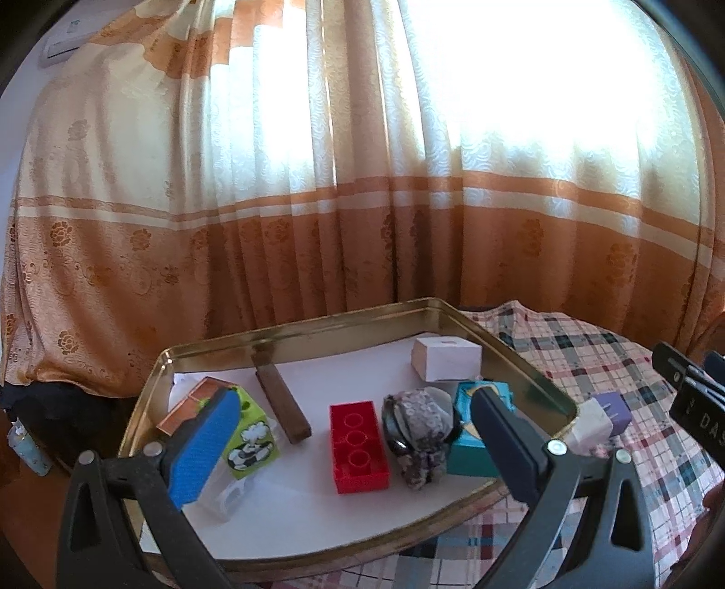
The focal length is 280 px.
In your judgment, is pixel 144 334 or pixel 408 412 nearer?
pixel 408 412

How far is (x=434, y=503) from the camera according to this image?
129mm

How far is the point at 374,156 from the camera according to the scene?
502 mm

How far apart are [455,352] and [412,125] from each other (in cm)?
50.5

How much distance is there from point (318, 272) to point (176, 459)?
71.8 centimetres

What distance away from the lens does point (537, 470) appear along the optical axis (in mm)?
54

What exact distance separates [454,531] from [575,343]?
0.853 feet

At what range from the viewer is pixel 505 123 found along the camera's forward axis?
37.6 centimetres

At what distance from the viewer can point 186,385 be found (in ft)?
0.723

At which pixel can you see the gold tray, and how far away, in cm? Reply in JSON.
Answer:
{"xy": [317, 326], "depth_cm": 25.8}

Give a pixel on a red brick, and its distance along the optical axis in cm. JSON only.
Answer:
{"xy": [358, 446], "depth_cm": 15.3}

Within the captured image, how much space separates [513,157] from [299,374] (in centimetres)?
52.9

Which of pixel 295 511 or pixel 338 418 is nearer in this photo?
pixel 295 511

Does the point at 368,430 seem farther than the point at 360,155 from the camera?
No

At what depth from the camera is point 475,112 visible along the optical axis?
36.6cm

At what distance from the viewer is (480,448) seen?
130mm

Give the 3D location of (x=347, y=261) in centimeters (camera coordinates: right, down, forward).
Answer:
(-1.7, -12.0, 67.0)

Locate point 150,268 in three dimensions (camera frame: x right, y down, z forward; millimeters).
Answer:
(-715, -147, 773)

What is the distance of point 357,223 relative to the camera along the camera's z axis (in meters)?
0.583
